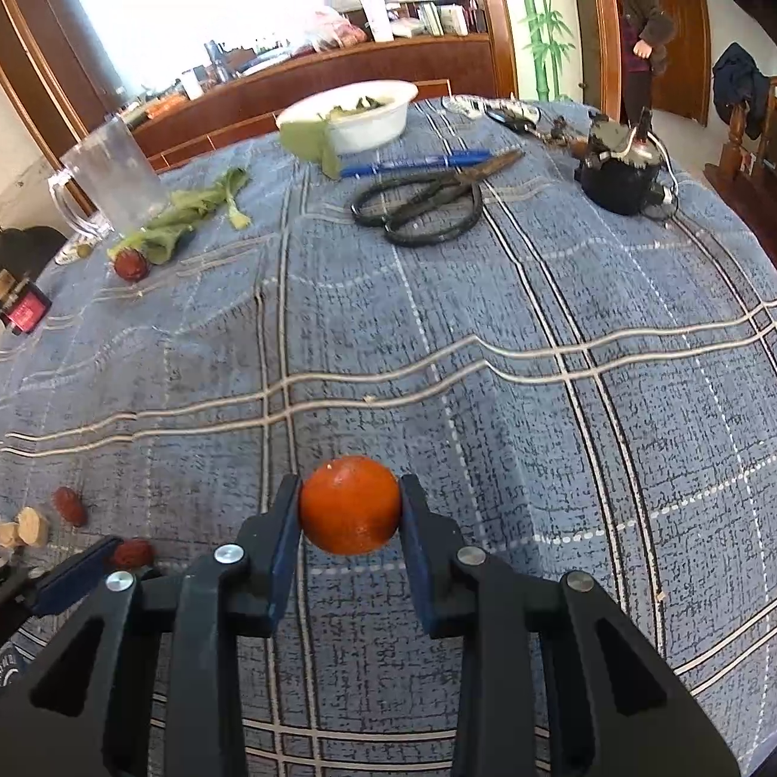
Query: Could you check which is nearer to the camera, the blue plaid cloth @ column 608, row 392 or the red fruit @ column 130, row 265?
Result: blue plaid cloth
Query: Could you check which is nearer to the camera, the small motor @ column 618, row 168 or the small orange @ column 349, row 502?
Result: small orange
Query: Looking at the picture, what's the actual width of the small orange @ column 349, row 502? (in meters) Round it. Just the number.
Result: 0.03
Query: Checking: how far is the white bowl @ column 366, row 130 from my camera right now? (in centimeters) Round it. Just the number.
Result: 28
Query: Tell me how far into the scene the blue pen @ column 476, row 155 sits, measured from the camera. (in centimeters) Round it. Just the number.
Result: 26
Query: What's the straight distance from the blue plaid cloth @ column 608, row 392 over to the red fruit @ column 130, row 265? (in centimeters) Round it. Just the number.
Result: 37
